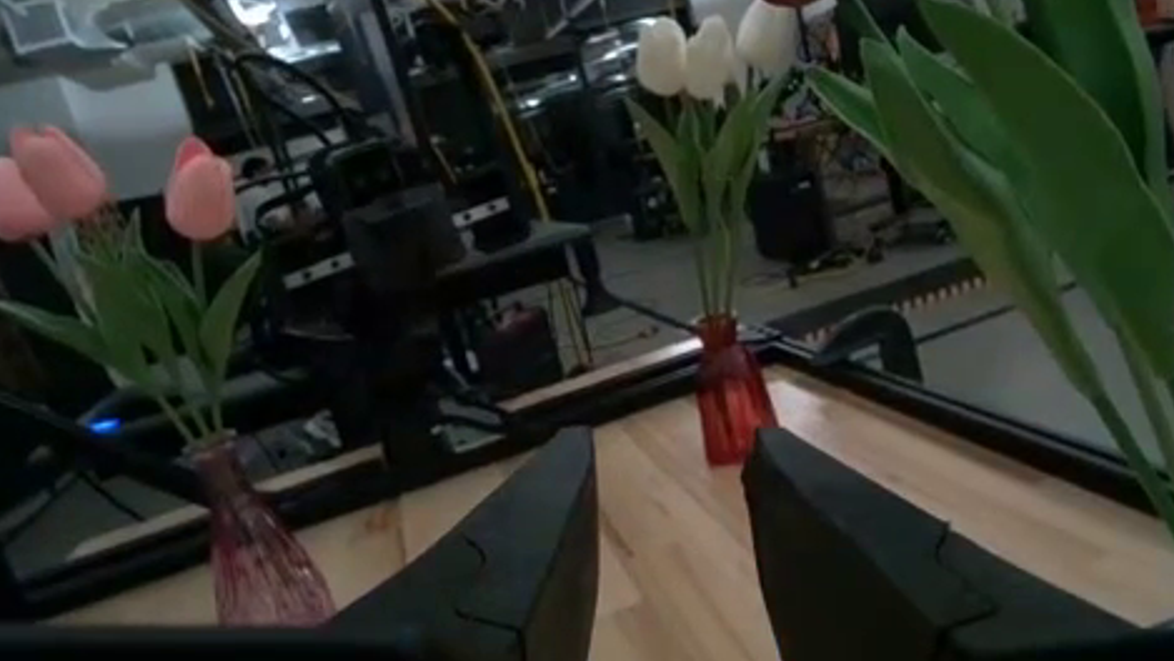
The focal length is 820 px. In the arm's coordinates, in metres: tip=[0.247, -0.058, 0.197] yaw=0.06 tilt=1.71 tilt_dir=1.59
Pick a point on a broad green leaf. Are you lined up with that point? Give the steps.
Broad green leaf: pixel (1092, 206)
Going straight down, the gripper lands: below the picture
Error right in the picture ≈ 0.093 m
Error up in the picture ≈ 0.061 m
Picture right, in the arm's axes = (cos(yaw), sin(yaw)) = (cos(0.06), sin(0.06)) = (0.998, 0.060)
Picture up, in the arm's axes = (-sin(yaw), cos(yaw)) = (-0.060, 0.998)
Move = error right × picture right + error up × picture up = 0.093 × (0.998, 0.060) + 0.061 × (-0.060, 0.998) = (0.089, 0.066) m
Goal = tip + move = (0.247, -0.058) + (0.089, 0.066) = (0.336, 0.008) m
Length of the move = √(0.089² + 0.066²) = 0.111 m
Lined up (within 0.02 m)? 0.111 ≥ 0.02, so no
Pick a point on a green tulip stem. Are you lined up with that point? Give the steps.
Green tulip stem: pixel (1037, 21)
Going straight down, the gripper lands: below the picture
Error right in the picture ≈ 0.095 m
Error up in the picture ≈ 0.073 m
Picture right, in the arm's axes = (cos(yaw), sin(yaw)) = (cos(0.06), sin(0.06)) = (0.998, 0.060)
Picture up, in the arm's axes = (-sin(yaw), cos(yaw)) = (-0.060, 0.998)
Move = error right × picture right + error up × picture up = 0.095 × (0.998, 0.060) + 0.073 × (-0.060, 0.998) = (0.090, 0.079) m
Goal = tip + move = (0.247, -0.058) + (0.090, 0.079) = (0.337, 0.021) m
Length of the move = √(0.090² + 0.079²) = 0.120 m
Lined up (within 0.02 m)? 0.120 ≥ 0.02, so no
